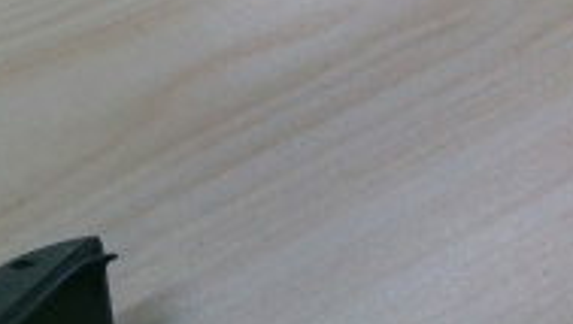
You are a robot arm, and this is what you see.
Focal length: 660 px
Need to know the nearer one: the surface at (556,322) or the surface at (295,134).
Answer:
surface at (556,322)
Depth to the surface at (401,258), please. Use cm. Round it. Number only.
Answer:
10
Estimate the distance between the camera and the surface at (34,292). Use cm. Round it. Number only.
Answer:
7
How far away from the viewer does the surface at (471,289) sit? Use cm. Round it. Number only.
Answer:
10
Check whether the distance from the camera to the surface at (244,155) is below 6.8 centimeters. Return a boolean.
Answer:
False
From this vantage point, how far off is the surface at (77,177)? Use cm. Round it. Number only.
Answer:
11
